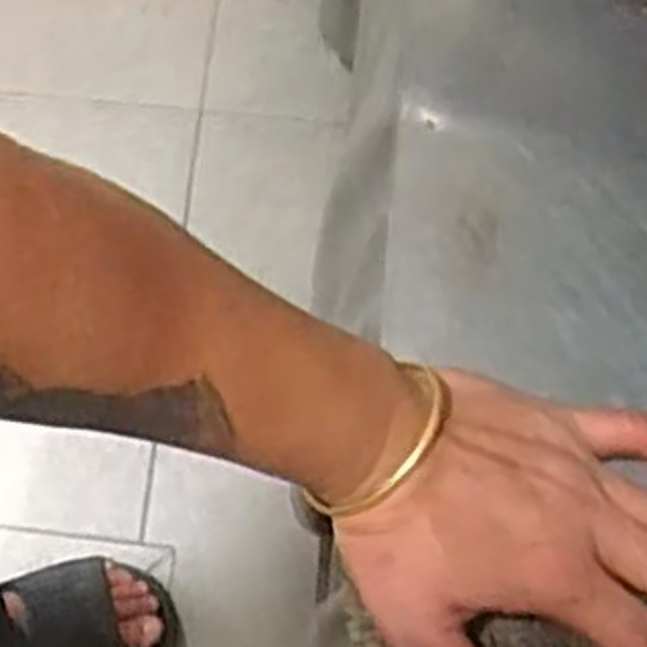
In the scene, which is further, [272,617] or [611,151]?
[272,617]

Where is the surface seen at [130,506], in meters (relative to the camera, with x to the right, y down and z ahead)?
(-0.208, 0.197, 1.296)

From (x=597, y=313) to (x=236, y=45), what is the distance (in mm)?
1104

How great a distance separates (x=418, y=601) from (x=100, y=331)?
0.170 meters

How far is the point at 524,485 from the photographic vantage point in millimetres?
459

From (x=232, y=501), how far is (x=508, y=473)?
0.856 metres

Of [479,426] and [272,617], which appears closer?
[479,426]

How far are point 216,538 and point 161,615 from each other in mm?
99

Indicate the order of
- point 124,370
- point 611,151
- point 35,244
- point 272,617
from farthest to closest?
point 272,617
point 611,151
point 124,370
point 35,244

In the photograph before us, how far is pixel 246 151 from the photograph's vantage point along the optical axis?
1.511 m

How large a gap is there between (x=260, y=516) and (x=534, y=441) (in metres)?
0.843

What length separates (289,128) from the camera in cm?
149.4

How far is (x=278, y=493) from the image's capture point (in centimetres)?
128.5

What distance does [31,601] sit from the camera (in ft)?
4.059

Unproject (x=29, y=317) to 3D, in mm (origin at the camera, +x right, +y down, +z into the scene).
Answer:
(-81, -2, 328)

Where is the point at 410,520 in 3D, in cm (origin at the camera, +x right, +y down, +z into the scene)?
(3.2, 7.2, 45.0)

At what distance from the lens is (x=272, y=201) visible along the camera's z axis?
5.001 feet

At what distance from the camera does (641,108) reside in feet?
1.905

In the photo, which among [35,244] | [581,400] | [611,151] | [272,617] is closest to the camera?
[35,244]

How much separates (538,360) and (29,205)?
0.875 ft

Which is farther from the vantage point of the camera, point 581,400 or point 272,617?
point 272,617

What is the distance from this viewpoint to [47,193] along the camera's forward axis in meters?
0.325

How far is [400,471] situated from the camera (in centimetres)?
45.1
